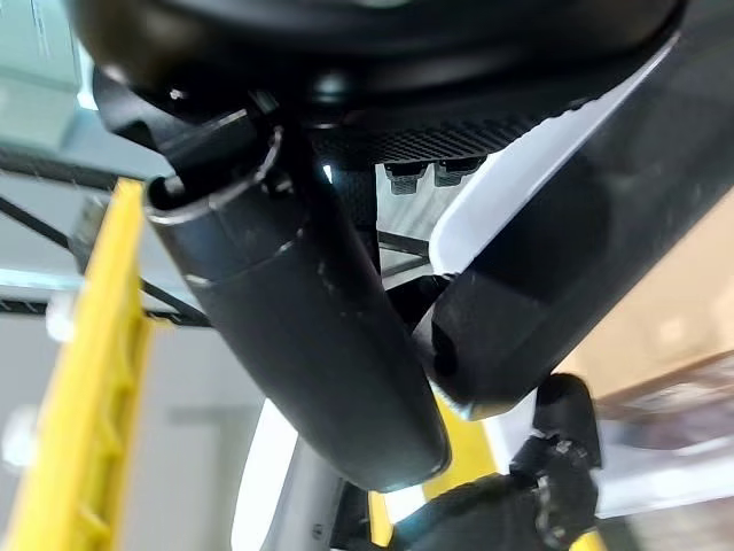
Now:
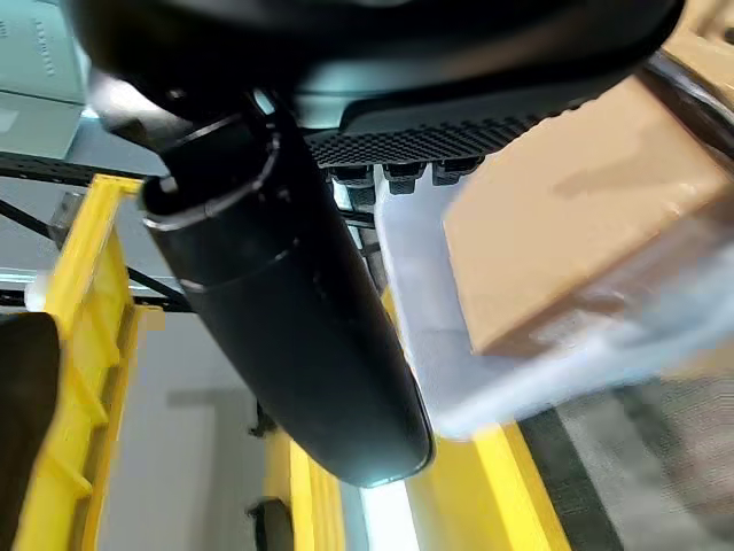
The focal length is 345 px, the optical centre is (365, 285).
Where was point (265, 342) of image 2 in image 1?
on the gripper
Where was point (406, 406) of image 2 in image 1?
on the gripper
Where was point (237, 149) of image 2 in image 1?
on the gripper
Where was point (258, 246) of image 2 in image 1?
on the gripper
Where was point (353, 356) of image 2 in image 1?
on the gripper
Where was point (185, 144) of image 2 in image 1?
on the gripper
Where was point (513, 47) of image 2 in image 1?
on the gripper
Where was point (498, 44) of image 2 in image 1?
on the gripper
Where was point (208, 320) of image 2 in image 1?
on the gripper
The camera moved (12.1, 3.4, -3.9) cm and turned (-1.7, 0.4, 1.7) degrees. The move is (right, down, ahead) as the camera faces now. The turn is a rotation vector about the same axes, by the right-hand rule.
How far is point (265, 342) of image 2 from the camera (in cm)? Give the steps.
Same point in image 1: it moves with the camera, so can't triangulate
Depth ≈ 6.5 cm
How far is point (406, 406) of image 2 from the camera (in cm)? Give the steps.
Same point in image 1: it moves with the camera, so can't triangulate
Depth ≈ 8.5 cm
